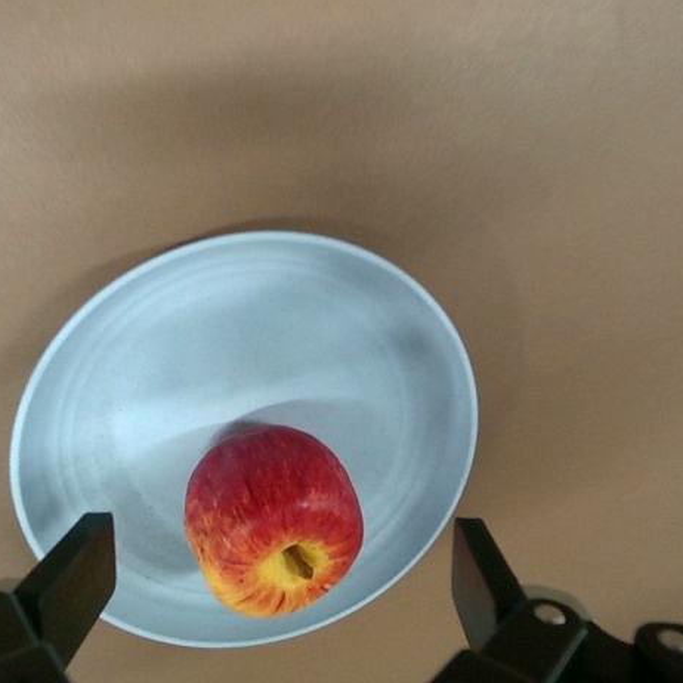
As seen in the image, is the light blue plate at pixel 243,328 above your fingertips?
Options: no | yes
yes
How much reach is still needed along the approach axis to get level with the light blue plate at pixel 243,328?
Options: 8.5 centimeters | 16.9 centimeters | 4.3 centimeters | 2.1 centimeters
8.5 centimeters
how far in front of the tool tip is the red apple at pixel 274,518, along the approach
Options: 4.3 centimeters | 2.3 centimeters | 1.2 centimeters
4.3 centimeters
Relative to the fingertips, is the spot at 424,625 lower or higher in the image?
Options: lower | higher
lower
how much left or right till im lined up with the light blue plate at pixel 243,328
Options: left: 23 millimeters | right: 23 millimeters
left: 23 millimeters
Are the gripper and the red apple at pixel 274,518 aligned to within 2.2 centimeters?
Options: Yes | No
Yes
